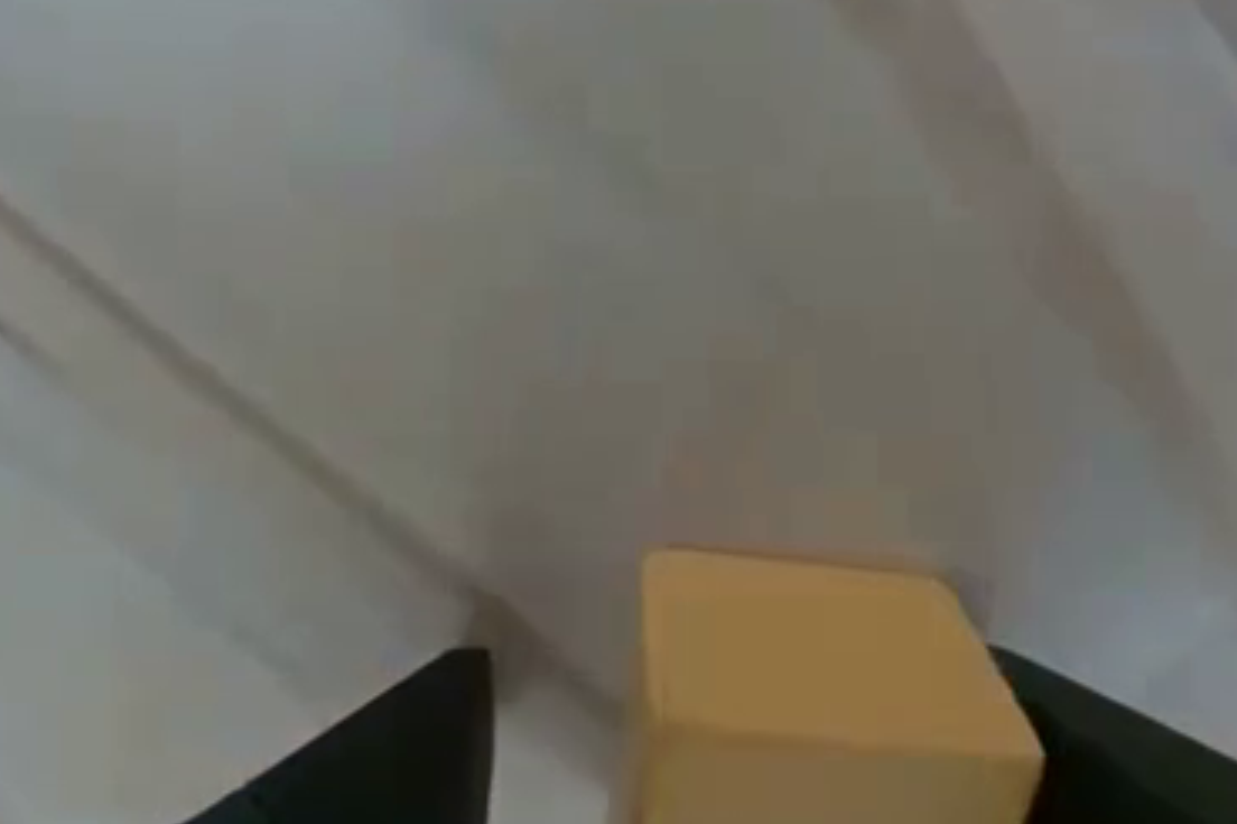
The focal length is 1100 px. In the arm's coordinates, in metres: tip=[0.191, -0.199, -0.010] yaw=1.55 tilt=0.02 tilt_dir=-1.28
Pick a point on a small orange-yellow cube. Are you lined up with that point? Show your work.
Small orange-yellow cube: at (818, 778)
Going straight down, the gripper lands at: (723, 694)
Offset right in the picture ≈ 0.005 m
Offset up in the picture ≈ 0.008 m, ignoring height (the point only appears below the landing spot because of the viewpoint)
Picture right, in the arm's axes = (cos(yaw), sin(yaw)) = (cos(1.55), sin(1.55)) = (0.021, 1.000)
Picture up, in the arm's axes = (-sin(yaw), cos(yaw)) = (-1.000, 0.021)
Move = offset right × picture right + offset up × picture up = 0.005 × (0.021, 1.000) + 0.008 × (-1.000, 0.021) = (-0.008, 0.005) m
Goal = tip + move = (0.191, -0.199) + (-0.008, 0.005) = (0.183, -0.194) m
Length of the move = √((-0.008)² + 0.005²) = 0.009 m
Lined up (within 0.02 m)? 0.009 < 0.02, so yes
